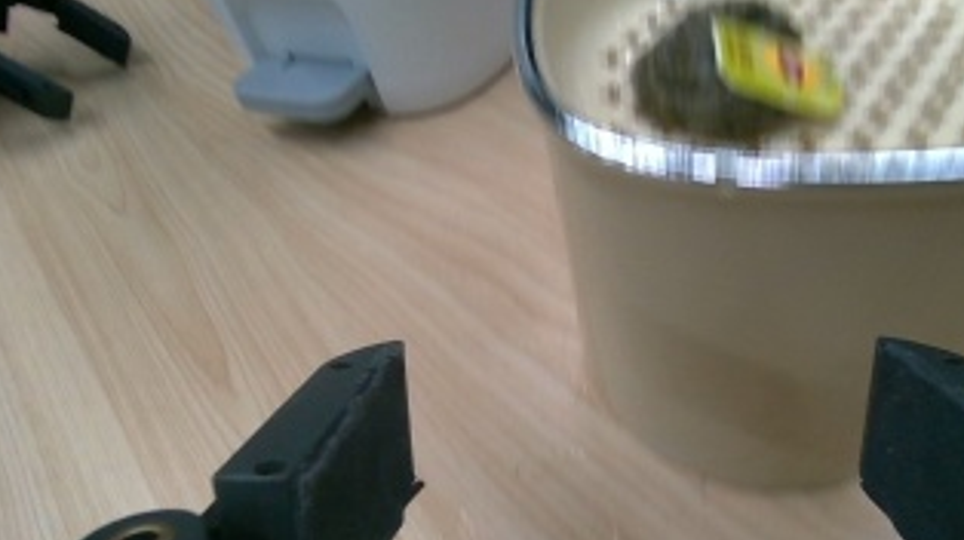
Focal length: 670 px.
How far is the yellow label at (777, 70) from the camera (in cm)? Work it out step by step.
Real size ≈ 3.5 cm
Endpoints: (712, 45), (843, 97)
Size in the image = √((843 − 712)² + (97 − 45)²) = 141 px
Distance = focal length × real size ÷ size in the image = 670 × 3.5 ÷ 141 = 16.6 cm
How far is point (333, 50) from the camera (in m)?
0.341
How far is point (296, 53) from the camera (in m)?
0.352
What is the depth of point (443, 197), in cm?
31.6
